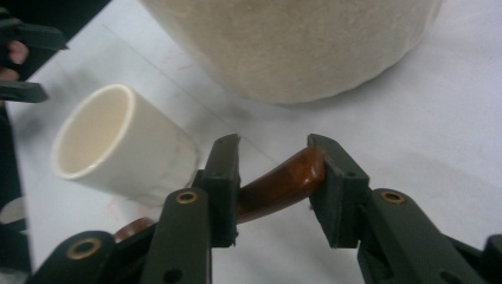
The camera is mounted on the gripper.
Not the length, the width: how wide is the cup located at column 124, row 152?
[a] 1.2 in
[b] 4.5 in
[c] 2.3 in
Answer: [c]
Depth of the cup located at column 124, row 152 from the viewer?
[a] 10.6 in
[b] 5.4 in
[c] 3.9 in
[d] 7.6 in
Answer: [b]
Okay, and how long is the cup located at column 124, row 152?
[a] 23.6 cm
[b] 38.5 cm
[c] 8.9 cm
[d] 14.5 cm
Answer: [c]
